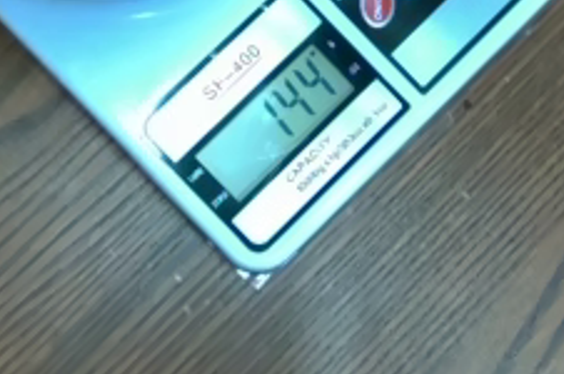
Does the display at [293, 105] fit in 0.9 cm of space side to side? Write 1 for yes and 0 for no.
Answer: 0
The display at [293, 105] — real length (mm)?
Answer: ~52 mm
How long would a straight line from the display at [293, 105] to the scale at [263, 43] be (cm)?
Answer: ~2.2 cm
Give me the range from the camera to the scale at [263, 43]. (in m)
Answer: ~0.255 m
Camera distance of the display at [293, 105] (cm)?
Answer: ~25.4 cm
